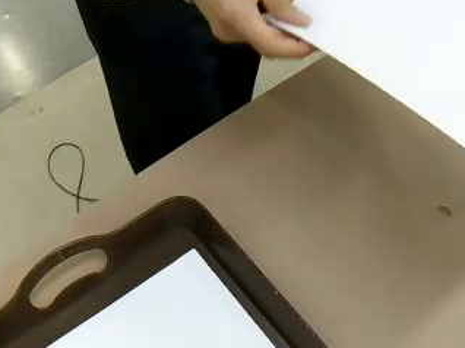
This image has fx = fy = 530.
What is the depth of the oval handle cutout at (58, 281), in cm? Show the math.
Actual span ≈ 8.6 cm
Opposite edges: (31, 300), (104, 251)
Apparent span = √((104 - 31)² + (300 - 251)²) = 88 px
Depth = focal length × actual span / apparent span = 530 × 8.6 / 88 = 51.8 cm
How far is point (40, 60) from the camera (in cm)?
184.3
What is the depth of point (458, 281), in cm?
49.9
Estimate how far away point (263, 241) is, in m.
0.52
